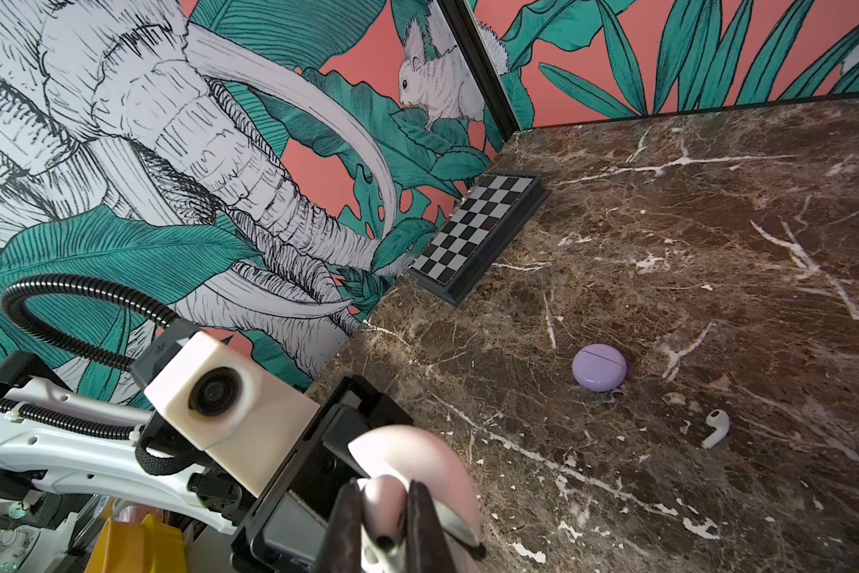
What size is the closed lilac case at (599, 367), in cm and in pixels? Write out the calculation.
Actual size ≈ 4.9 cm
Opposite edges: (599, 344), (599, 392)
Size in pixels = 392 - 344 = 48 px
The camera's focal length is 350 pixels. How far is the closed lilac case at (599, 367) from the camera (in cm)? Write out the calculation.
Distance = focal length · actual size / size in pixels = 350 · 4.9 / 48 = 35.7 cm
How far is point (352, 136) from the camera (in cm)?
65.8
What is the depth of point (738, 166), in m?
0.41
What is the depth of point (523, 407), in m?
0.41
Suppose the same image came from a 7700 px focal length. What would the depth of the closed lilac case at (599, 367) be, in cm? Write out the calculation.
Distance = focal length · actual size / size in pixels = 7700 · 4.9 / 48 = 786.0 cm
